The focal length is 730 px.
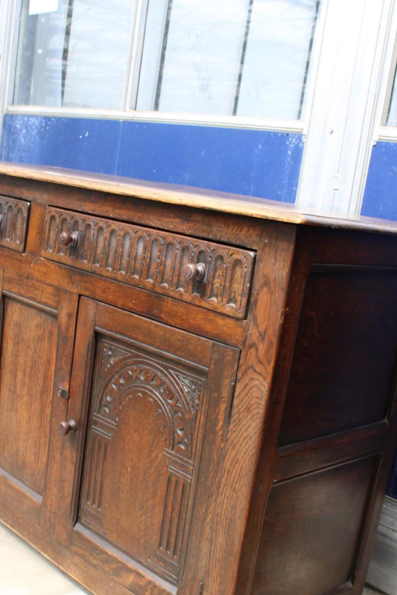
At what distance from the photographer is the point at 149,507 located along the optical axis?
1.62 meters

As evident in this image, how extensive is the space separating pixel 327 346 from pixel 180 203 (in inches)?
16.5

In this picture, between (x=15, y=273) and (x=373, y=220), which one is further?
(x=15, y=273)

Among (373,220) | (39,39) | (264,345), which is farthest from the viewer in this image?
(39,39)

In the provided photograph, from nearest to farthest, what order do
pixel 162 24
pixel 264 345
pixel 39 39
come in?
pixel 264 345
pixel 162 24
pixel 39 39

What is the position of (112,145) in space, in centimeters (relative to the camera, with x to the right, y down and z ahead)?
(-35, -62, 302)

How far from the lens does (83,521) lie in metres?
1.79

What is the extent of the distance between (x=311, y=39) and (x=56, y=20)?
1.59m

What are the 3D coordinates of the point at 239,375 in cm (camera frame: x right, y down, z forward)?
(8, 15, 142)

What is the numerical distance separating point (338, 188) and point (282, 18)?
80cm

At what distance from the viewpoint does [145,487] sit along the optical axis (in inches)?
64.2

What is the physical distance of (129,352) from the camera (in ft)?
5.46

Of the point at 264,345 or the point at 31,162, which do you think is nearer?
the point at 264,345

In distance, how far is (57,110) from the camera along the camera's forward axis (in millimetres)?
3323

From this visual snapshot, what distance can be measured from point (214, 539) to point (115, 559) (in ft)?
1.15

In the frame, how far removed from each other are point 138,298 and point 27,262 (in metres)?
0.45

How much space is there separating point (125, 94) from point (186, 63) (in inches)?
11.2

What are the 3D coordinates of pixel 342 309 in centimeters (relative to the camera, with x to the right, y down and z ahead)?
(29, 3, 151)

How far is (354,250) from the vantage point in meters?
1.46

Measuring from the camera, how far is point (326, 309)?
57.9 inches

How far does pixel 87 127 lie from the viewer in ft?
10.3

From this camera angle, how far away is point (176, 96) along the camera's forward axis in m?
2.99

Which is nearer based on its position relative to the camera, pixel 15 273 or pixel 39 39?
pixel 15 273
